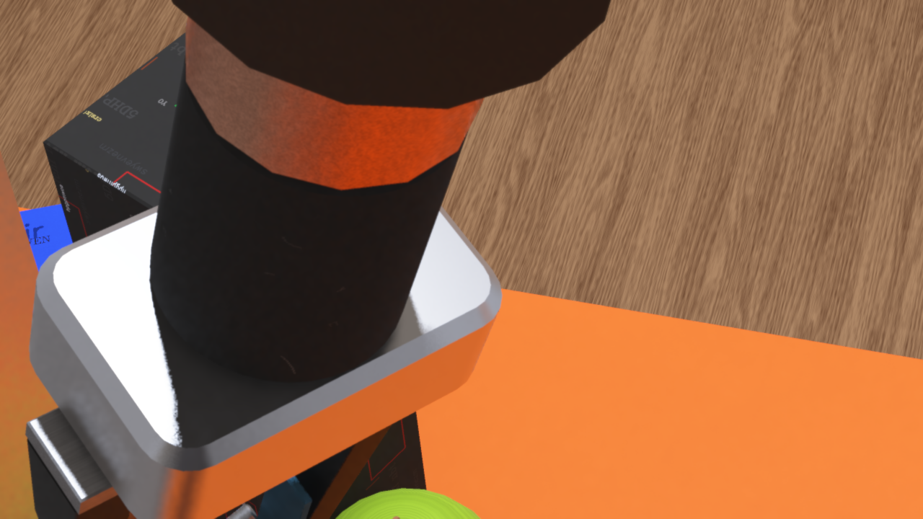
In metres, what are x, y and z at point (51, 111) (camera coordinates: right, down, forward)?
(-0.427, -0.154, 2.255)

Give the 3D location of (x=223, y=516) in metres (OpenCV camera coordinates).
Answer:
(-0.081, 0.087, 0.737)

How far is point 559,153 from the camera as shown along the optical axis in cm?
216.4

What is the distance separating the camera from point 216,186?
37.4 centimetres

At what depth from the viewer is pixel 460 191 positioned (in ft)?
7.013

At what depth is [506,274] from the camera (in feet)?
6.757

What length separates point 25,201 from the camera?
216.9 cm

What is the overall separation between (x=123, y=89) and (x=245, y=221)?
29.0 cm

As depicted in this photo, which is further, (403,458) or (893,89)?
(893,89)

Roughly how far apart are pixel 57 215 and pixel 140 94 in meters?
0.207

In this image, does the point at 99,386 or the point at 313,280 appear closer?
the point at 313,280

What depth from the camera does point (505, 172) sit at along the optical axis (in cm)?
215.1

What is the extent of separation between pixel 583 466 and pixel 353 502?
0.094 m

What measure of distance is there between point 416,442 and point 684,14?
5.209 ft

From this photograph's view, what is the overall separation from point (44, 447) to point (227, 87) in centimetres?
11.4

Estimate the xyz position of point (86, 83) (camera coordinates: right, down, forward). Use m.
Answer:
(-0.394, -0.186, 2.280)

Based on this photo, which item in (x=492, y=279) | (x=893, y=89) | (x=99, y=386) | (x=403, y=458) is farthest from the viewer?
(x=893, y=89)

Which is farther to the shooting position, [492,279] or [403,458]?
[403,458]

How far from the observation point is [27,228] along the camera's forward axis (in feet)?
2.770

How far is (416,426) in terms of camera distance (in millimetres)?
751

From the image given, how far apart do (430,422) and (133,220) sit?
0.382 metres

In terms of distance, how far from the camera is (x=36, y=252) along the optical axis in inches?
32.89

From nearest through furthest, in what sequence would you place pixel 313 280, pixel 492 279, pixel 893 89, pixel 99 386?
pixel 313 280 < pixel 99 386 < pixel 492 279 < pixel 893 89
